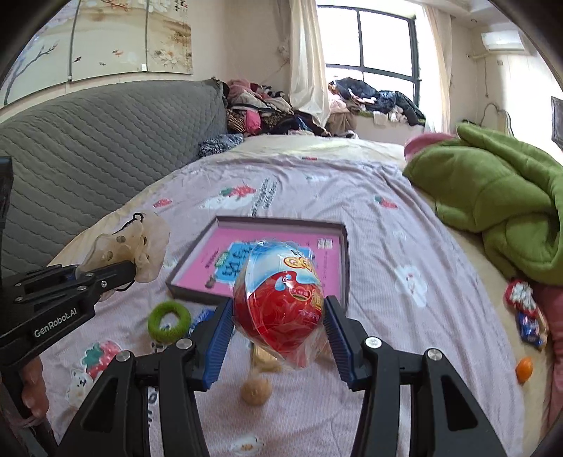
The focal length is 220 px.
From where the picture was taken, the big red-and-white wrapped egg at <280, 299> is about 10cm away.
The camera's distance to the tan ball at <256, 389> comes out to 19cm.
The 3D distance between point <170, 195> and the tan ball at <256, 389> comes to 69cm.
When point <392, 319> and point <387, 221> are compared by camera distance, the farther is point <387, 221>.
